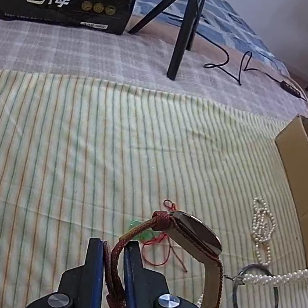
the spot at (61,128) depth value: 26 centimeters
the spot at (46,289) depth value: 17 centimeters
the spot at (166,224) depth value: 11 centimeters
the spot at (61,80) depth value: 30 centimeters
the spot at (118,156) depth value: 27 centimeters
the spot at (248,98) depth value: 49 centimeters
